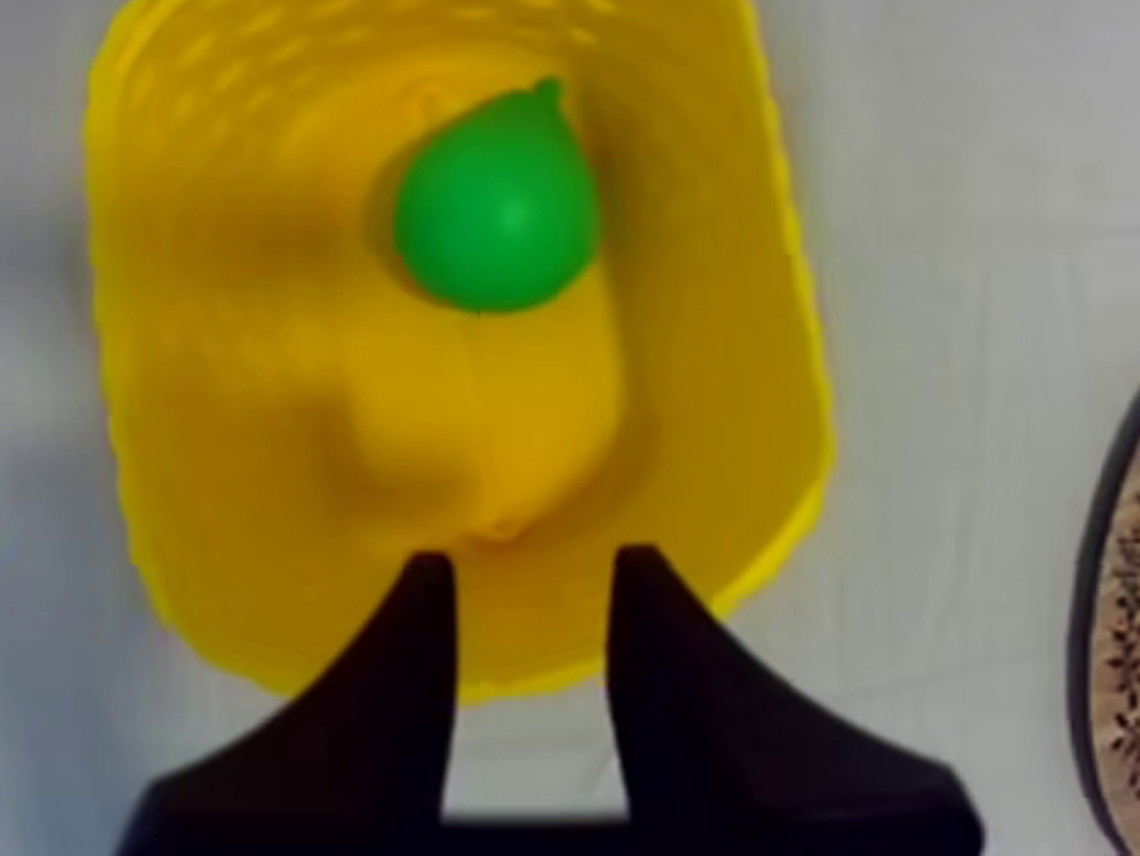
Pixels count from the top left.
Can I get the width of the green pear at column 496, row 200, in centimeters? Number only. 6.5
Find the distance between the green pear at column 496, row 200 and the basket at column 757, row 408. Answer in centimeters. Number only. 9.9
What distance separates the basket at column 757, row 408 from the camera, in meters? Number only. 0.264
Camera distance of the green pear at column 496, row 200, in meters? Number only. 0.278
